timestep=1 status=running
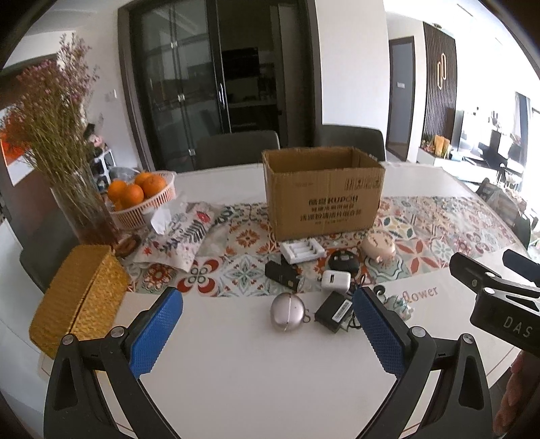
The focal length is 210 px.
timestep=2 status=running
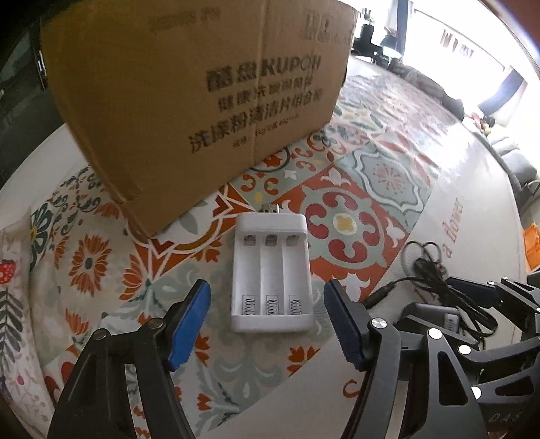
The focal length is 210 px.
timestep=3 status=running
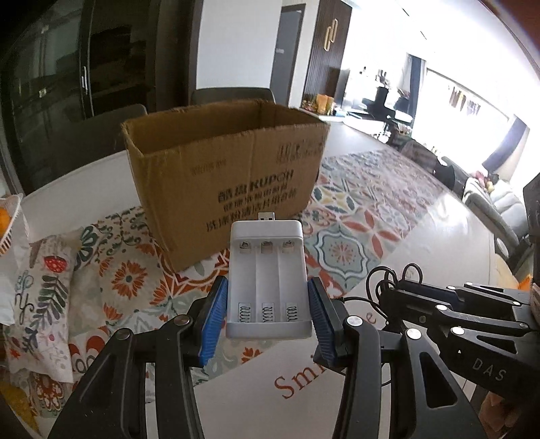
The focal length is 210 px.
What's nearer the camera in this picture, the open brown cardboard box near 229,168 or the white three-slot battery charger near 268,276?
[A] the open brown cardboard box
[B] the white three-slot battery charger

[B]

